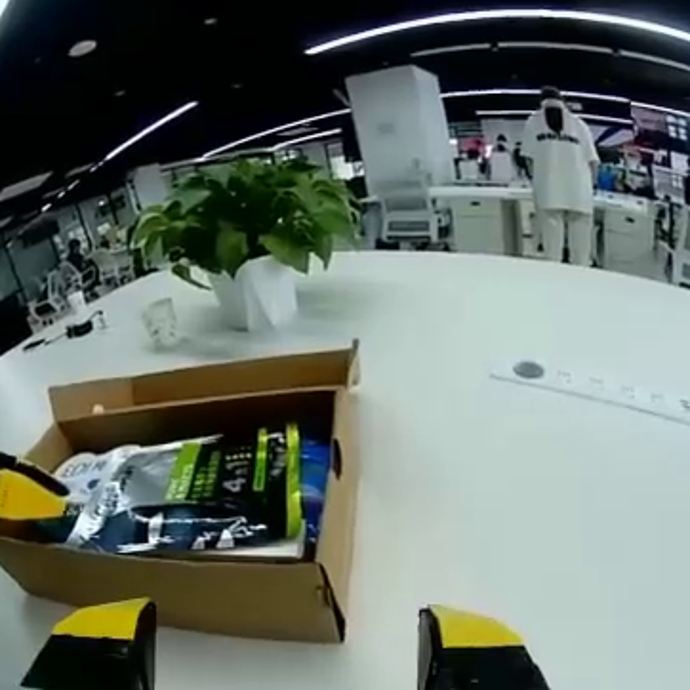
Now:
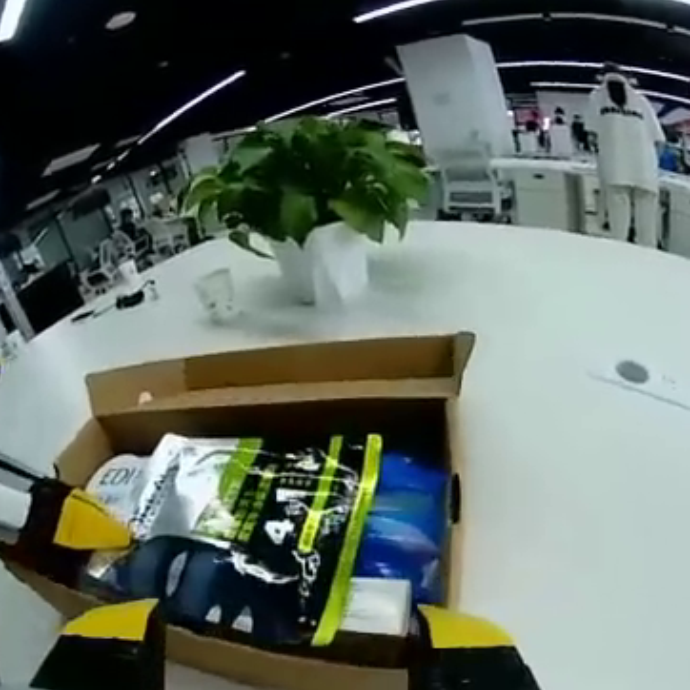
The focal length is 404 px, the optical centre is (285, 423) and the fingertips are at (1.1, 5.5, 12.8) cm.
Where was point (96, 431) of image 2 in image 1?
[57, 435]
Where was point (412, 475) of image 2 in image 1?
[314, 451]
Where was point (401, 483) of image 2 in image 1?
[306, 457]
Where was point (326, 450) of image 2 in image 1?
[255, 442]
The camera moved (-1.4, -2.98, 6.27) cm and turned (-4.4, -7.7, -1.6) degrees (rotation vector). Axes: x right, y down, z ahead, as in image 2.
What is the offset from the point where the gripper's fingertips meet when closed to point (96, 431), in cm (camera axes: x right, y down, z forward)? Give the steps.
Same point in image 1: (57, 435)
Lens distortion: large, but it has little effect on this depth
With the camera's turn undone = (57, 435) rotated by (4.4, 7.7, 1.6) degrees = (124, 399)
Disparity in y = 399 - 431 = -32 px
Pixels from centre = 399 - 423 = -24 px
Depth = (focal length × move down - pixels from centre × move ahead) / disparity = (404 × (-2.98) - (-24) × 6.27) / (-32) = (-1203.92 - (-150.48)) / (-32) = -1053.44 / (-32) = 32.9 cm
Right of the camera ≈ -16.8 cm
Down from the camera ≈ 0.7 cm
Offset = (right, down, depth) - fingertips = (-16.8, 0.7, 32.9) - (1.1, 5.5, 12.8) = (-17.9, -4.8, 20.1) cm
Would closing now pinch that exact spot? no
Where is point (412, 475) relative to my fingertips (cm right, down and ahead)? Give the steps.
Same point in image 1: (314, 451)
Lens distortion: small
With the camera's turn undone = (314, 451) rotated by (4.4, 7.7, 1.6) degrees = (369, 422)
Disparity in y = 422 - 475 = -53 px
Pixels from centre = 422 - 423 = -1 px
Depth = (focal length × move down - pixels from centre × move ahead) / disparity = (404 × (-2.98) - (-1) × 6.27) / (-53) = (-1203.92 - (-6.27)) / (-53) = -1197.65 / (-53) = 22.6 cm
Right of the camera ≈ 7.4 cm
Down from the camera ≈ 3.0 cm
Offset = (right, down, depth) - fingertips = (7.4, 3.0, 22.6) - (1.1, 5.5, 12.8) = (6.3, -2.5, 9.8) cm
Would closing now pinch that exact spot? no
